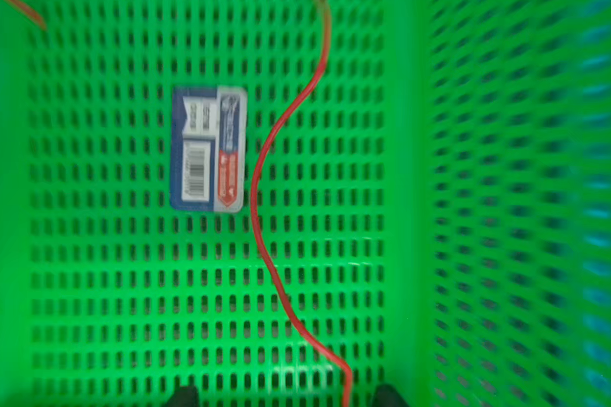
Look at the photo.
(1) Quick check: the small label sticker @ (209, 111) wider than 1 cm?
Solution: yes
(2) Of the two, the small label sticker @ (209, 111) and the green basket, which one is farther back?
Solution: the small label sticker
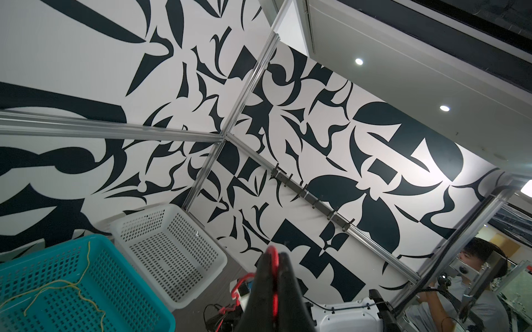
(3) Quick check: the white basket @ (167, 247) wider than 90 cm?
Solution: no
(4) Of the two, the blue basket @ (111, 284) and the white basket @ (167, 247), which one is farther back?
Solution: the white basket
